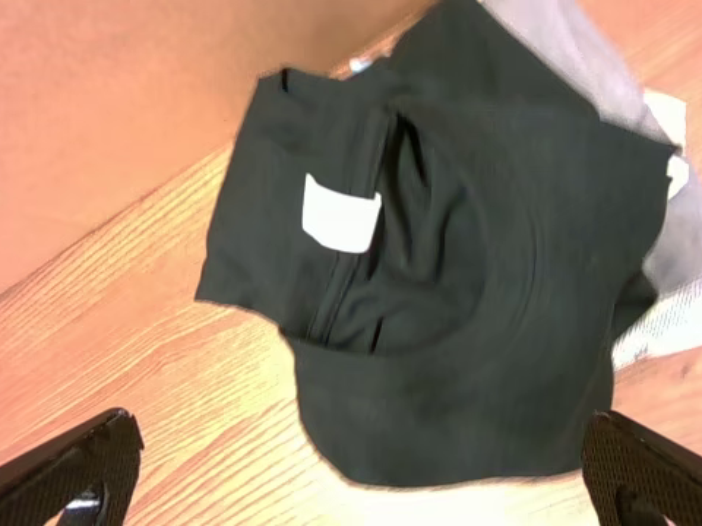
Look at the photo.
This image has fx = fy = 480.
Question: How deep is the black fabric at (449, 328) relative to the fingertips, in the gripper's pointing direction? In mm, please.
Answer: About 150 millimetres, forward only.

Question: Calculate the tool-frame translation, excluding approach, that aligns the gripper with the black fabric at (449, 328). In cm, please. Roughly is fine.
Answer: Go 5 centimetres to the right and 7 centimetres down.

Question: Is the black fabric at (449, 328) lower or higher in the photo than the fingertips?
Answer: The black fabric at (449, 328) is higher in the photo.

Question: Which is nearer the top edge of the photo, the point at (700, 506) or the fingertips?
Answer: The fingertips are closer to the top edge than the point at (700, 506).

